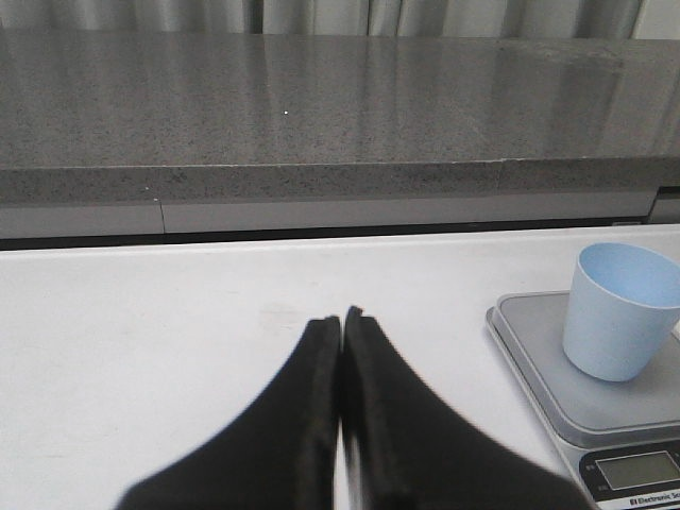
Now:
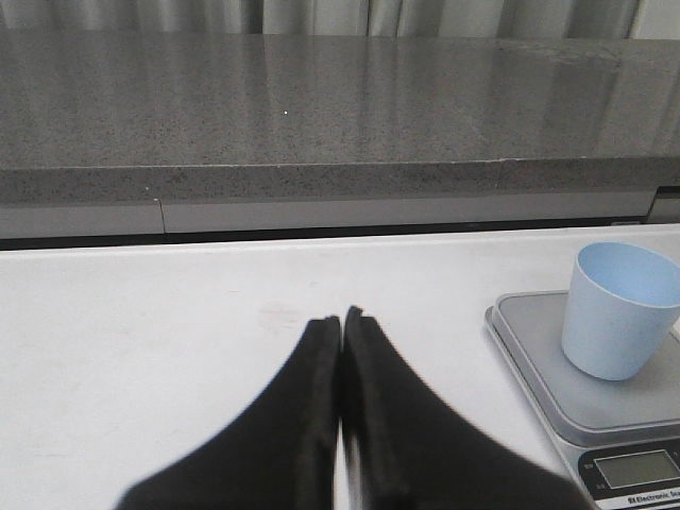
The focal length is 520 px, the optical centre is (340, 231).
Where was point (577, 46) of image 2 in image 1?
[578, 46]
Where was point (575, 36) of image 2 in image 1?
[576, 36]
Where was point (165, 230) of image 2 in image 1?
[165, 230]
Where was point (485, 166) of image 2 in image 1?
[485, 166]
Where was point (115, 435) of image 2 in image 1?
[114, 435]
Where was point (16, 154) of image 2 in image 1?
[15, 154]
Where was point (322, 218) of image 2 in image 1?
[322, 218]
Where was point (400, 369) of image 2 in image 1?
on the gripper
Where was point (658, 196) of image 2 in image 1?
[659, 196]
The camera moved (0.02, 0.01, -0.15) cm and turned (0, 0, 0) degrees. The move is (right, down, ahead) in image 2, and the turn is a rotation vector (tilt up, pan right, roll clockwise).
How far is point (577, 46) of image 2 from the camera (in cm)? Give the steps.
In image 1: (578, 46)
Lens distortion: small
With the camera's turn undone = (578, 46) rotated by (0, 0, 0) degrees = (578, 46)
Shift in x = 578 - 577 = 1 px, too small to triangulate
Depth by eye ≈ 107.2 cm
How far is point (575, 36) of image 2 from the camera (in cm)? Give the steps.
In image 1: (576, 36)
Lens distortion: small
With the camera's turn undone = (576, 36) rotated by (0, 0, 0) degrees = (576, 36)
Shift in x = 576 - 575 = 1 px, too small to triangulate
Depth by eye ≈ 117.6 cm
